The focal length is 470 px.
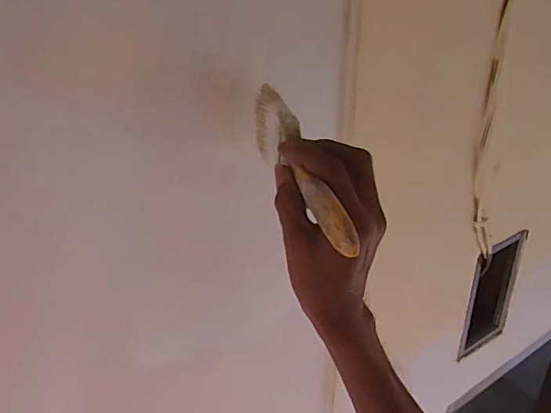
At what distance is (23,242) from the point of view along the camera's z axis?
611mm

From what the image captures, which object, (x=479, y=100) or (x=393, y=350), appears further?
(x=393, y=350)

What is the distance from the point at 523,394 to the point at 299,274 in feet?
5.95

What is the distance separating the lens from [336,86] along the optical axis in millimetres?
509

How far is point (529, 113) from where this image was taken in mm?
979

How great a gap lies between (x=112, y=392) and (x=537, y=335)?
0.97 meters

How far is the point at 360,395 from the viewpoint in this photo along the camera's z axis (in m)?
0.34

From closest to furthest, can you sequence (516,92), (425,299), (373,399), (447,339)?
1. (373,399)
2. (425,299)
3. (447,339)
4. (516,92)

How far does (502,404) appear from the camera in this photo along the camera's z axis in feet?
5.95

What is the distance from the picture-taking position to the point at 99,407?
2.458 feet

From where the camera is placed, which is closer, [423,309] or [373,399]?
[373,399]

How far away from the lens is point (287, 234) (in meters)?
0.35

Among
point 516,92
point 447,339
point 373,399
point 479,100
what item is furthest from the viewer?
point 516,92

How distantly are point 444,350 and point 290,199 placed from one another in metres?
0.69

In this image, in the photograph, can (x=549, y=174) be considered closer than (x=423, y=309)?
No

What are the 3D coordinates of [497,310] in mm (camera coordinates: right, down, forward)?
(471, 222, 996)

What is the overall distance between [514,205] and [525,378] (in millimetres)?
1061

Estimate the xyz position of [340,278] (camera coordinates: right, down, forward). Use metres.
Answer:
(0.047, 0.051, 0.335)

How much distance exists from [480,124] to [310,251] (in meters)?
0.46

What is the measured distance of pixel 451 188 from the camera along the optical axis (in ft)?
2.39

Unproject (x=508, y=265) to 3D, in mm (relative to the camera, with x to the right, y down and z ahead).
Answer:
(477, 121, 962)

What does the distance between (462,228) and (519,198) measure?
33.3cm

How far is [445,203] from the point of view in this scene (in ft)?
2.42
